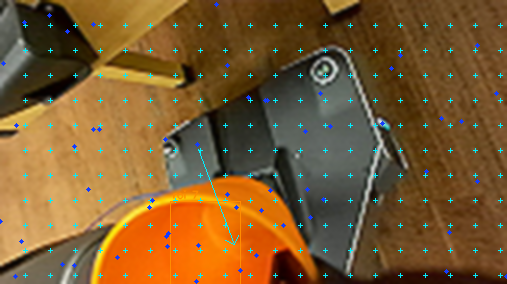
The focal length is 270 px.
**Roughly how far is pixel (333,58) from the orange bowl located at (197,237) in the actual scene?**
52.9 centimeters.

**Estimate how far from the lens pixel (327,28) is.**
85.8 centimeters.

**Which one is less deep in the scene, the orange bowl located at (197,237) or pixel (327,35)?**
The orange bowl located at (197,237).

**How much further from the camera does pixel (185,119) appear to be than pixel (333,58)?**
62.1 centimeters.

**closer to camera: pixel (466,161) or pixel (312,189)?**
Pixel (312,189).

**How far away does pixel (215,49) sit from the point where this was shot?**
109.1 centimeters.

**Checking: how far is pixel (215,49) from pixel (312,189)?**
73.3 centimeters.

